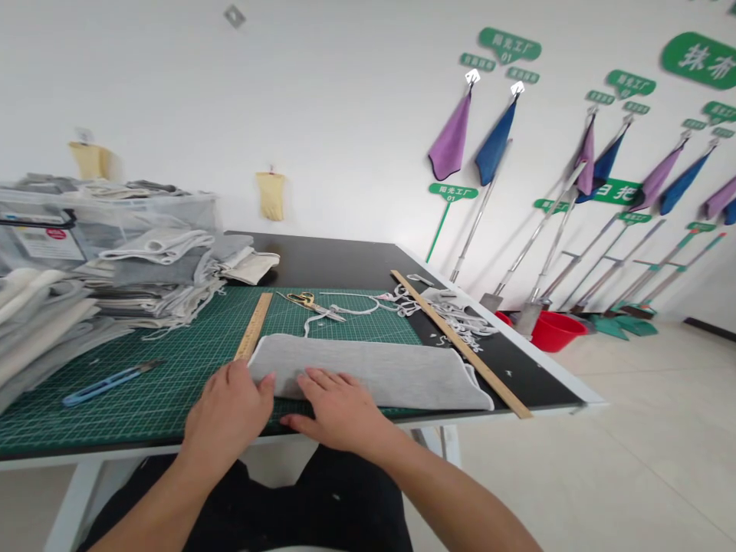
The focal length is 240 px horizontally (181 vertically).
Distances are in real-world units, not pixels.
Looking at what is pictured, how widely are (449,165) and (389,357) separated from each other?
1.337 metres

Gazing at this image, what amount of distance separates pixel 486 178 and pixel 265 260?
53.18 inches

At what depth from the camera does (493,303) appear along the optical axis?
5.582ft

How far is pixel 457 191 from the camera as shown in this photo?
1.401 metres

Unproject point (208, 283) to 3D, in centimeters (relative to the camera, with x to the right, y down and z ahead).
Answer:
(-43.8, 2.8, 64.3)

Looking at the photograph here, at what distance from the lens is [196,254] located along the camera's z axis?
0.518 meters

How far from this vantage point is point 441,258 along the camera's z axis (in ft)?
5.365

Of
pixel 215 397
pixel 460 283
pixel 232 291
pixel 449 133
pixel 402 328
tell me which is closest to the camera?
pixel 215 397

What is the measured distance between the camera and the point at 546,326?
5.992ft

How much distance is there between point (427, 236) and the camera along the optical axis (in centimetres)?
154.1

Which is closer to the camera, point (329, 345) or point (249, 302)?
point (329, 345)

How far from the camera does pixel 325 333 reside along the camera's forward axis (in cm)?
51.2

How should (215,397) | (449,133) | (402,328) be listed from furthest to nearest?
(449,133)
(402,328)
(215,397)

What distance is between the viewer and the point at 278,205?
1.259m

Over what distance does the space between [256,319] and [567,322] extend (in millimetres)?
2266

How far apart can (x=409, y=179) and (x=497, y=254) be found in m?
0.917

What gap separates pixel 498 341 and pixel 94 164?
185.5 centimetres

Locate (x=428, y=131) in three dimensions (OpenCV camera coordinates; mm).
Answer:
(299, -953, 1165)

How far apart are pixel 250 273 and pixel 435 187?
3.890ft

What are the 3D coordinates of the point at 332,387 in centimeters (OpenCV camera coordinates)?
(-4.9, 20.2, 32.4)

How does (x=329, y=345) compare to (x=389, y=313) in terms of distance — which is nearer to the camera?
(x=329, y=345)

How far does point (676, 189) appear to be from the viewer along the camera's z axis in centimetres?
168.1

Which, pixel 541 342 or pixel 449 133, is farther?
pixel 541 342
